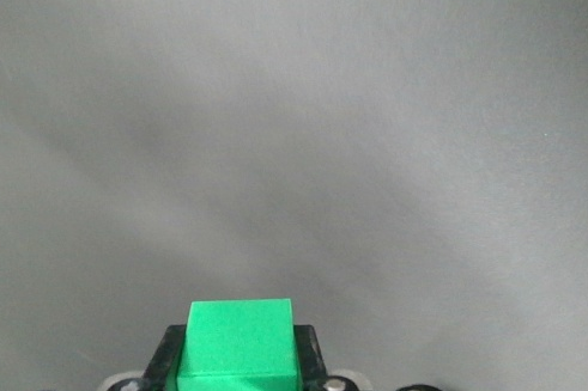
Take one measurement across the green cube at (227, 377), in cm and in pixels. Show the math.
Real size ≈ 3.4 cm
Edge pixels: (177, 379), (298, 376)
Size in the image = √((298 - 177)² + (379 - 376)²) = 121 px
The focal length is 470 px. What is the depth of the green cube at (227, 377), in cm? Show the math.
Distance from the camera = focal length × real size / size in the image = 470 × 3.4 / 121 = 13.2 cm
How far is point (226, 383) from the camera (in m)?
0.132
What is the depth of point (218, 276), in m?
0.278
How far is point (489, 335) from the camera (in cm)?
28.6
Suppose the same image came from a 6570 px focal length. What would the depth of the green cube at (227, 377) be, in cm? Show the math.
Distance from the camera = focal length × real size / size in the image = 6570 × 3.4 / 121 = 184.6 cm
